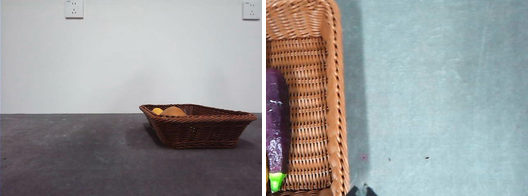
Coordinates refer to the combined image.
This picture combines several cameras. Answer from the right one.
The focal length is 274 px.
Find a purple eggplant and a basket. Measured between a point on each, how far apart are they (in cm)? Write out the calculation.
Purple eggplant: at (274, 125), depth ≈ 36.6 cm
Basket: at (311, 67), depth ≈ 41.0 cm
Offset across the image ≈ 9.7 cm
Depth offset = 41.0 − 36.6 = 4.4 cm
Straight-line distance = √(offset across the image² + depth offset²) = √(9.7² + 4.4²) = 10.7 cm
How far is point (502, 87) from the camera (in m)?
0.389
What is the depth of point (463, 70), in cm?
39.6
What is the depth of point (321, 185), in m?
0.398
